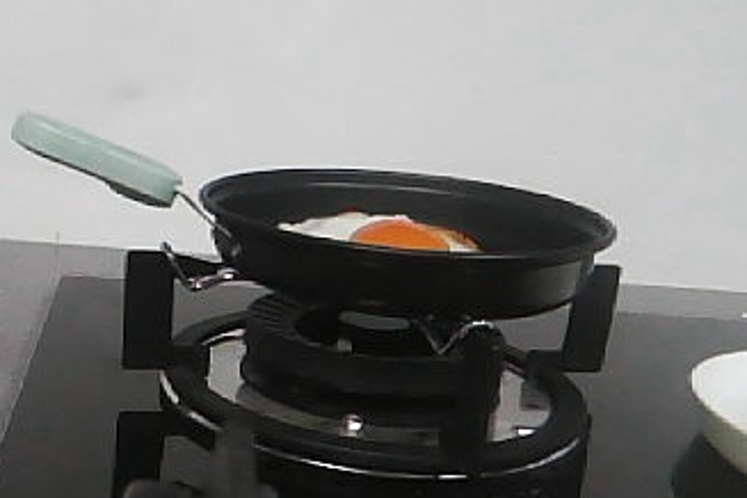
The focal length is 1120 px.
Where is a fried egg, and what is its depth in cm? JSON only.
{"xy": [375, 227], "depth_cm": 45.5}
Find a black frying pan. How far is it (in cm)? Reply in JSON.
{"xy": [396, 284], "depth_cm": 38.2}
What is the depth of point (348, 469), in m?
0.400
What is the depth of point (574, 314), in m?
0.501
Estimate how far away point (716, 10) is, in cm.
71.6
